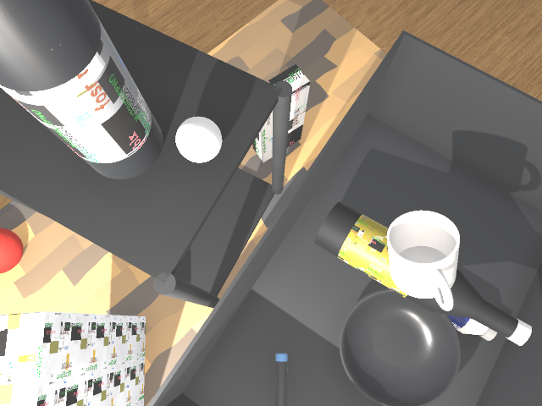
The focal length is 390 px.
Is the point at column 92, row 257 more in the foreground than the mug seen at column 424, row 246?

no

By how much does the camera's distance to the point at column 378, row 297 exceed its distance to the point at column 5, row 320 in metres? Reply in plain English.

Roughly 0.262 m farther from the camera.

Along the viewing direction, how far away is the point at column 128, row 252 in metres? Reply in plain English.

Looks like 0.357 m.

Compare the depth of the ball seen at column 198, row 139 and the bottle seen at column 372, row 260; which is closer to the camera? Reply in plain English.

The ball, by the look of it.

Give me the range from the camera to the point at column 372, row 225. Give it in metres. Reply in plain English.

Looks like 0.566 m.

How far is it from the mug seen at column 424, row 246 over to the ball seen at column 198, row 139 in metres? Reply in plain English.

About 0.350 m apart.

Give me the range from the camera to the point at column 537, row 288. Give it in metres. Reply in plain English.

The camera is 0.639 m from the point at column 537, row 288.

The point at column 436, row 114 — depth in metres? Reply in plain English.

Roughly 0.649 m from the viewpoint.

